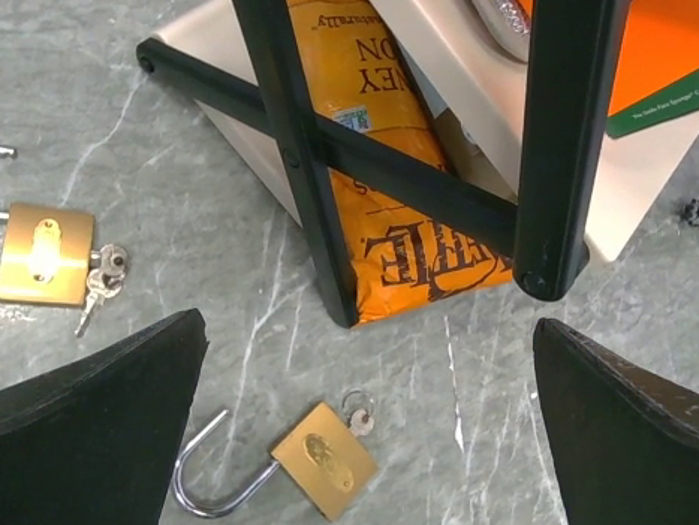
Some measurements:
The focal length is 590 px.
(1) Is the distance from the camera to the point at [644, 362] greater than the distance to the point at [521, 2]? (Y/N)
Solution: Y
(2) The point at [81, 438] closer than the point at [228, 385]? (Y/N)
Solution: Y
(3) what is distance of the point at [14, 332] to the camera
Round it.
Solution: 0.35 meters
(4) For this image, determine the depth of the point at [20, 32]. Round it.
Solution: 0.38 meters
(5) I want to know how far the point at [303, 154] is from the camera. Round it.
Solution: 0.31 meters
